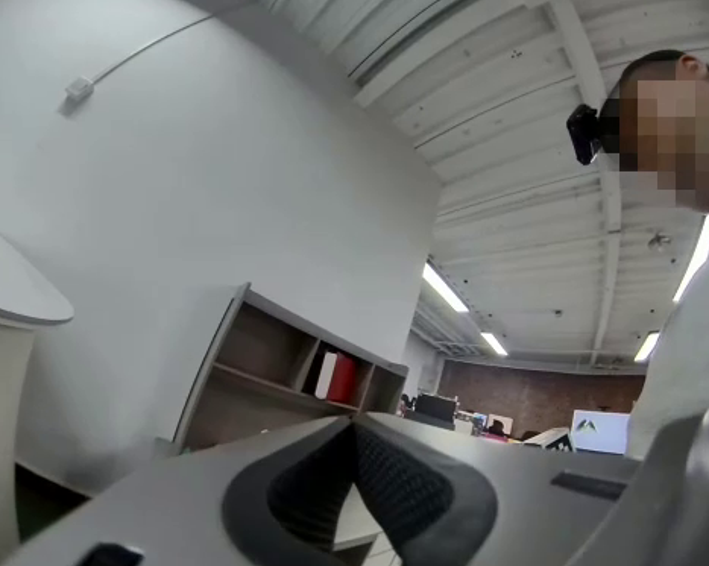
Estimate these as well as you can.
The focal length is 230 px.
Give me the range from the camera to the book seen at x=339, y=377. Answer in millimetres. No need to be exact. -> 883 mm
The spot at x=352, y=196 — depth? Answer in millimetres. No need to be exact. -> 1146 mm
